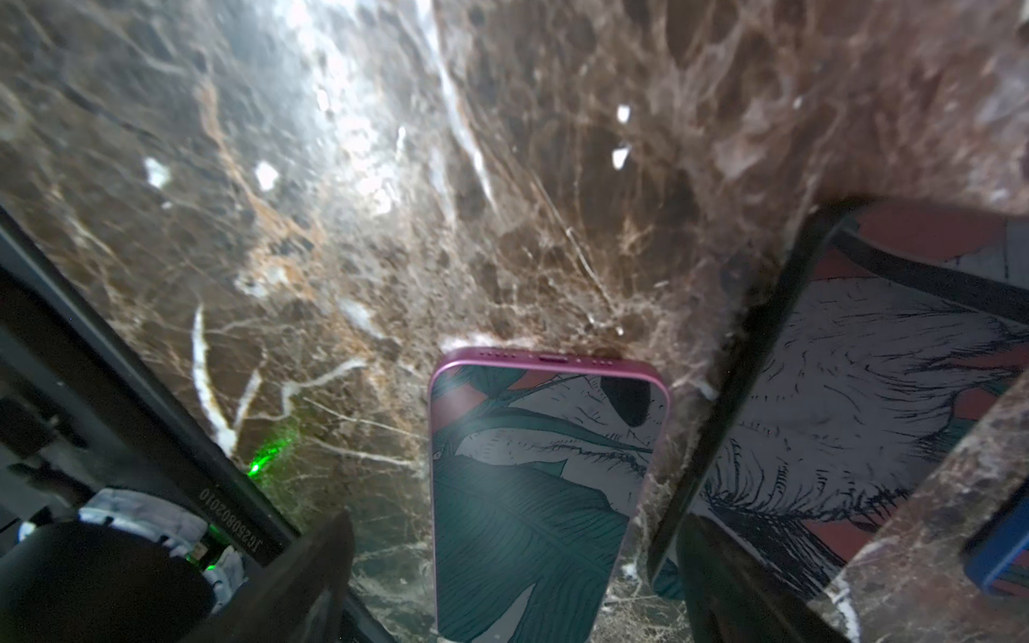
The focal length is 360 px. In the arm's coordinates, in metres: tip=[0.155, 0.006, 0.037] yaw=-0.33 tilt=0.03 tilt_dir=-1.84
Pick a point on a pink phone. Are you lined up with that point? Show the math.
Pink phone: pixel (544, 425)
Where the gripper would land: (512, 454)
Gap right in the picture: about 0.010 m
Gap up in the picture: about 0.012 m
Picture right, in the arm's axes = (cos(yaw), sin(yaw)) = (cos(-0.33), sin(-0.33)) = (0.946, -0.324)
Picture up, in the arm's axes = (-sin(yaw), cos(yaw)) = (0.324, 0.946)
Move = gap right * picture right + gap up * picture up = 0.010 * (0.946, -0.324) + 0.012 * (0.324, 0.946) = (0.013, 0.008) m
Target = tip + move = (0.155, 0.006) + (0.013, 0.008) = (0.168, 0.014) m
Distance to move = sqrt(0.013^2 + 0.008^2) = 0.015 m
Lined up (within 0.02 m)? 0.015 < 0.02, so yes
